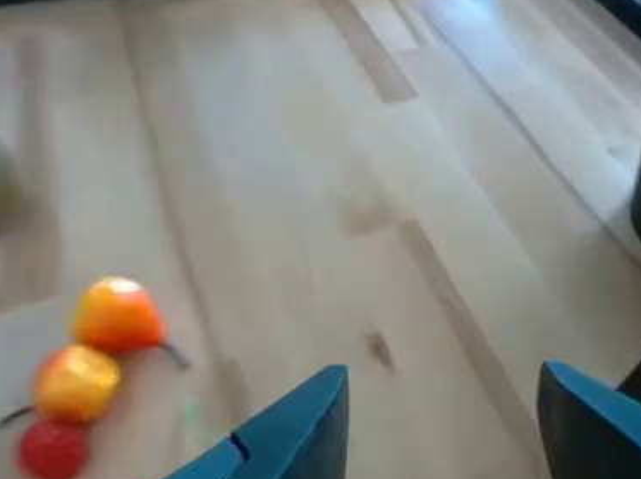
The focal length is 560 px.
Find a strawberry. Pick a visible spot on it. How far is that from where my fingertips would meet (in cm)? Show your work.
Where the fingertips would meet: pixel (456, 395), depth ≈ 10.9 cm
Strawberry: pixel (52, 457), depth ≈ 20.9 cm
Ahead = object depth - fingertip depth = 20.9 - 10.9 = 10.0 cm
Right of the fingertips ≈ -14.1 cm
Down from the fingertips ≈ 4.1 cm
Total distance = sqrt(ahead^2 + right^2 + down^2) = sqrt(10.0^2 + (-14.1)^2 + 4.1^2) = 17.8 cm
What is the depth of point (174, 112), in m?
0.343
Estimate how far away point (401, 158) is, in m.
0.327
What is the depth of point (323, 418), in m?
0.084
